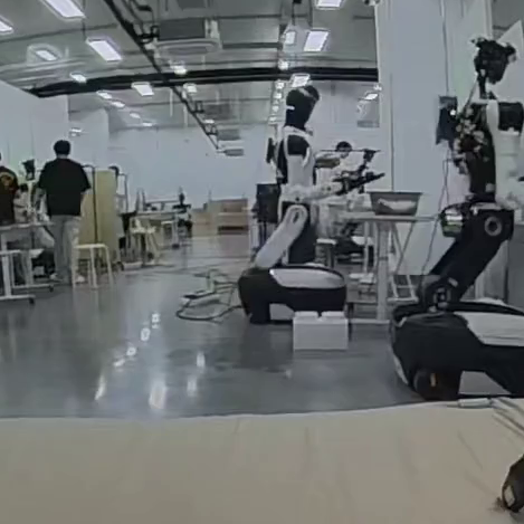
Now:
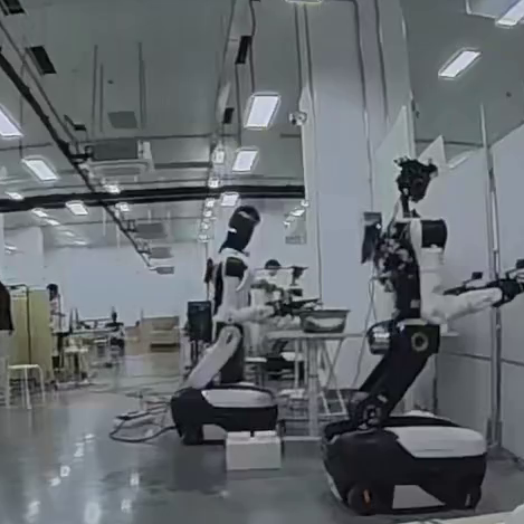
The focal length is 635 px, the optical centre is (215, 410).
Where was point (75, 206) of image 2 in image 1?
[141, 87]
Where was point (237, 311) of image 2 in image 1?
[303, 189]
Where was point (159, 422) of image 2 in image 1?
[225, 302]
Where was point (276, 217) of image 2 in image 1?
[347, 99]
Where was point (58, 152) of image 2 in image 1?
[123, 33]
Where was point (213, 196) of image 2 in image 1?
[284, 77]
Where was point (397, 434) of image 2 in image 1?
[466, 319]
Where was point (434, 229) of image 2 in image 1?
[511, 111]
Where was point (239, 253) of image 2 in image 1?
[300, 129]
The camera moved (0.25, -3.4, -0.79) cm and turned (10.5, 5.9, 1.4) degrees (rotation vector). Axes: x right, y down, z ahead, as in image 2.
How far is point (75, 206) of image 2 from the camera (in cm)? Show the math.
Same point in image 1: (141, 87)
Lens distortion: too large to triangulate
Estimated depth: about 697.3 cm
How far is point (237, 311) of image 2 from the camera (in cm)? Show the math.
Same point in image 1: (303, 189)
Lens distortion: too large to triangulate
Estimated depth: about 407.4 cm
